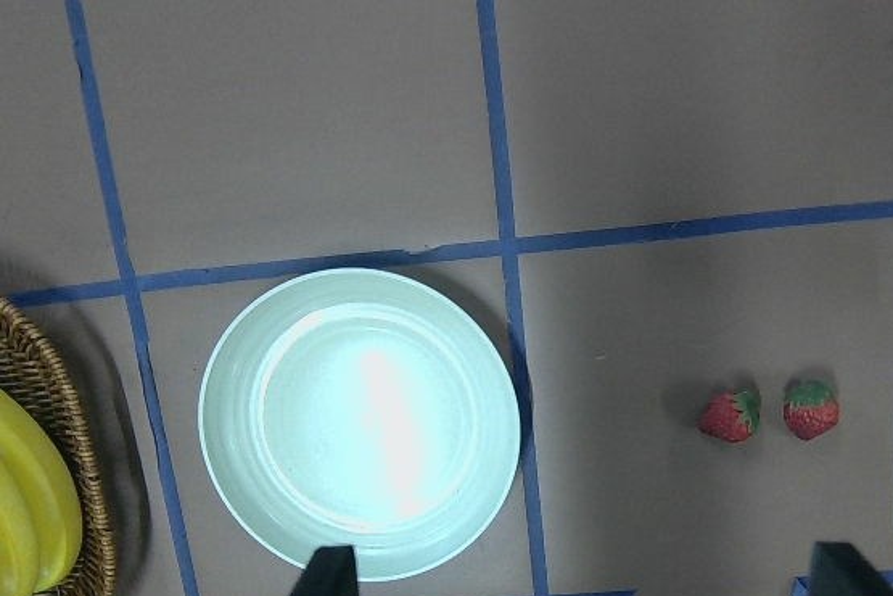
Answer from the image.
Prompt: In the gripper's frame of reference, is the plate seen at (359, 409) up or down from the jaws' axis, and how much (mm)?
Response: 42 down

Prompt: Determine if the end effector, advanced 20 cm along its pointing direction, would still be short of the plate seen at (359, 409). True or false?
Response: true

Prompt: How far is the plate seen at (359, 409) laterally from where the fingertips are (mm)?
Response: 123 to the left

